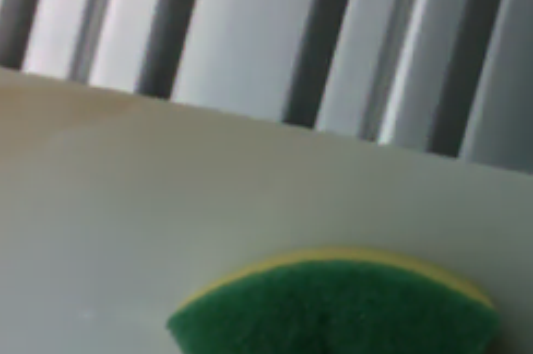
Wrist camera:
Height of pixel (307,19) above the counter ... 0.0 cm
